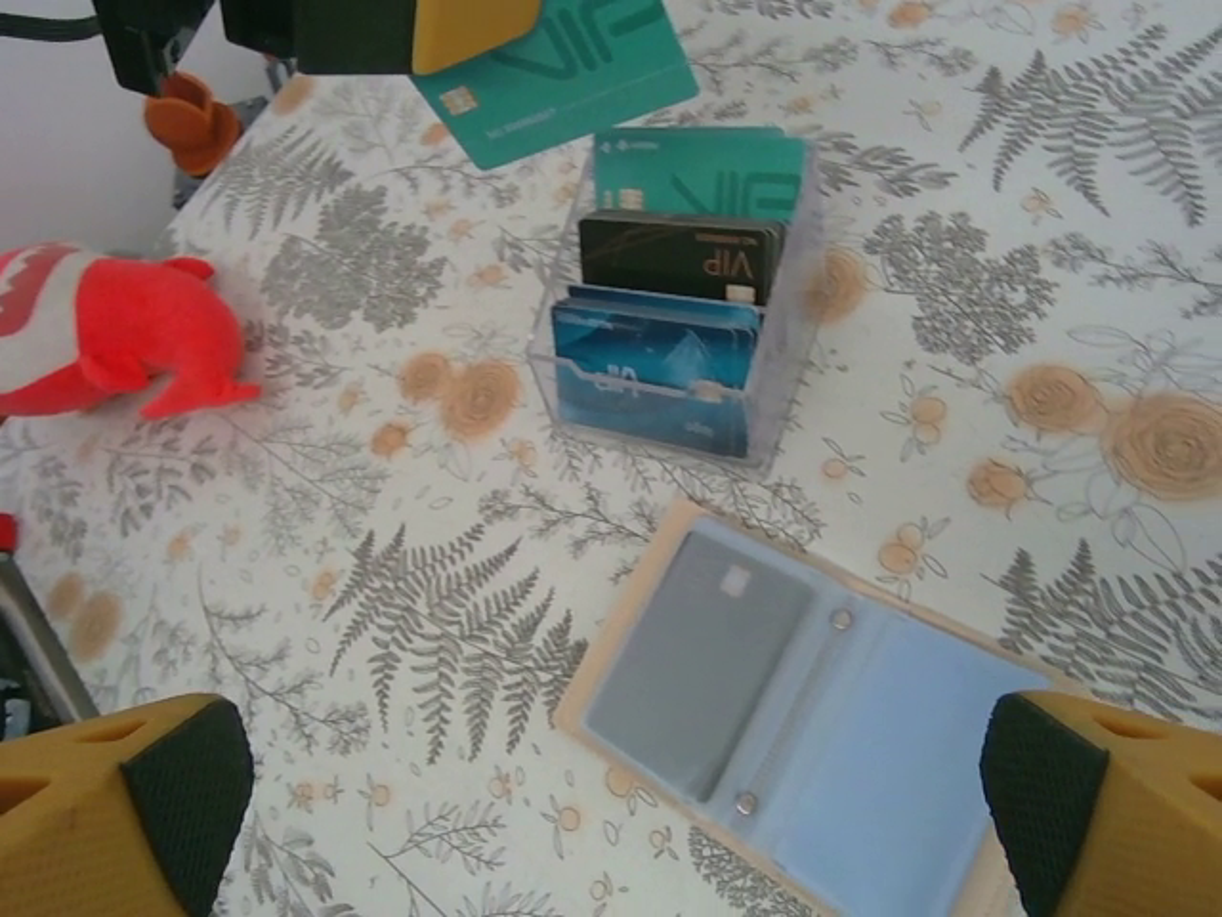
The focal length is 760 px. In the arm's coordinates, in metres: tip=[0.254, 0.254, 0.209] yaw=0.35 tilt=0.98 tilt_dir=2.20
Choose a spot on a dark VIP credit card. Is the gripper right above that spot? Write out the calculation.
Dark VIP credit card: at (655, 253)
Going straight down, the gripper lands at: (833, 791)
Gap right in the image ~ -0.037 m
Gap up in the image ~ 0.200 m
Image right, in the arm's axes = (cos(yaw), sin(yaw)) = (cos(0.35), sin(0.35)) = (0.939, 0.343)
Image up, in the arm's axes = (-sin(yaw), cos(yaw)) = (-0.343, 0.939)
Move = gap right * image right + gap up * image up = -0.037 * (0.939, 0.343) + 0.200 * (-0.343, 0.939) = (-0.103, 0.175) m
Goal = tip + move = (0.254, 0.254) + (-0.103, 0.175) = (0.151, 0.429) m
Distance to move = sqrt((-0.103)**2 + 0.175**2) = 0.203 m
Lined up (within 0.02 m)? 0.203 >= 0.02, so no
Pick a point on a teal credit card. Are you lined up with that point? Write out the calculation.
Teal credit card: at (676, 170)
Going straight down, the gripper lands at: (833, 791)
Gap right in the image ~ -0.023 m
Gap up in the image ~ 0.233 m
Image right, in the arm's axes = (cos(yaw), sin(yaw)) = (cos(0.35), sin(0.35)) = (0.939, 0.343)
Image up, in the arm's axes = (-sin(yaw), cos(yaw)) = (-0.343, 0.939)
Move = gap right * image right + gap up * image up = -0.023 * (0.939, 0.343) + 0.233 * (-0.343, 0.939) = (-0.102, 0.211) m
Goal = tip + move = (0.254, 0.254) + (-0.102, 0.211) = (0.152, 0.465) m
Distance to move = sqrt((-0.102)**2 + 0.211**2) = 0.234 m
Lined up (within 0.02 m)? 0.234 >= 0.02, so no
